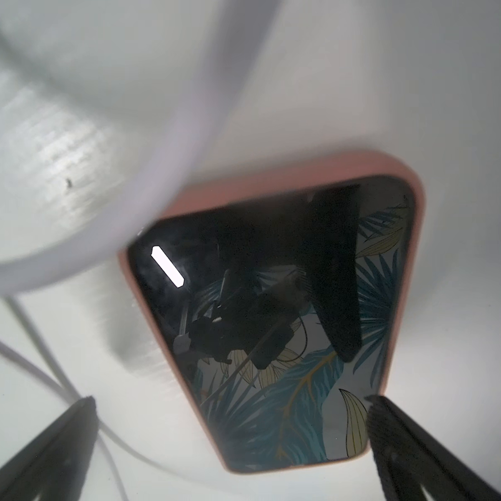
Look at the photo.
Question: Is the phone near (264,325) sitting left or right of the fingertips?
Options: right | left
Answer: right

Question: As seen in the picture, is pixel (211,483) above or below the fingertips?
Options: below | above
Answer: below

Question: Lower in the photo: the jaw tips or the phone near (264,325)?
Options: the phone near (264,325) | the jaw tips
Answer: the jaw tips

